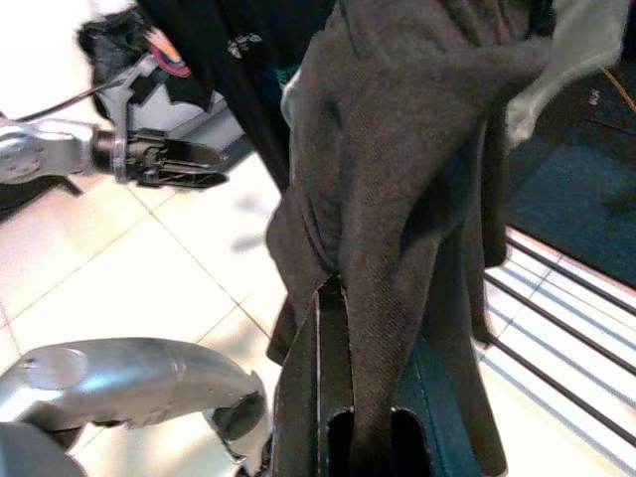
### Depth estimate for the spot at pixel (x=79, y=419), please. Report lengths in metres. Just the number.
0.380

### What's the distance to the spot at pixel (x=232, y=47) from the camera position? Report lengths in metres. Just the number.
0.570

### Not the pixel distance, the real one: how far is the spot at pixel (x=232, y=47) from the spot at pixel (x=50, y=445)? Report lengths in metres. Just the number.
0.507

### I'd like the distance from the camera to the spot at pixel (x=72, y=436). Report lengths in metres. Just the number.
0.384

### Need depth of the spot at pixel (x=346, y=320) from the camera. Report lengths in metres. Just the number.
0.076

### Please tell me the depth of the spot at pixel (x=193, y=458) as seen from the camera. Report lengths in metres. Just the number.
0.877

### Work out how far the spot at pixel (x=50, y=445) is from the camera's viewpoint. Report lengths in metres. Just the number.
0.318

### what depth is the spot at pixel (x=255, y=331) at
Report lengths in metres. Just the number.
1.055

